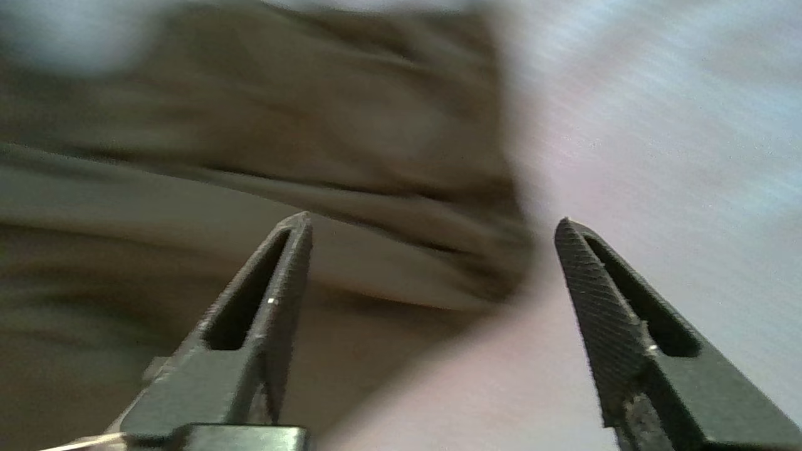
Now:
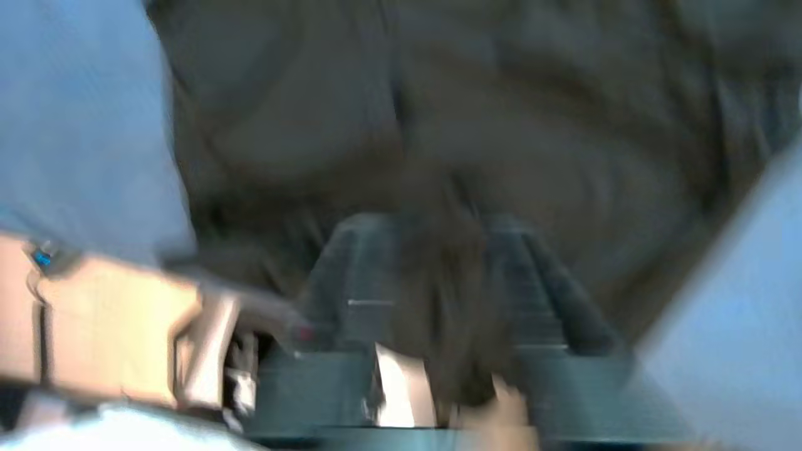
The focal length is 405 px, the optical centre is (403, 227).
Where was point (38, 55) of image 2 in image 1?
out of view
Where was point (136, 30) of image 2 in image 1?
out of view
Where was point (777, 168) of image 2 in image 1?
[521, 291]
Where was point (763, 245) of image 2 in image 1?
[544, 368]
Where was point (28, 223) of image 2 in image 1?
out of view
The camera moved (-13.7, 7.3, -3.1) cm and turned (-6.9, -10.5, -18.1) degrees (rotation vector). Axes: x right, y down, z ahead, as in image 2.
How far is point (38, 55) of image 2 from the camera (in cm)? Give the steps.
Match in image 1: out of view, so can't triangulate
Depth ≈ 35.4 cm
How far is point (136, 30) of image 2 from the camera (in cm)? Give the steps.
Match in image 1: out of view, so can't triangulate
Depth ≈ 32.2 cm
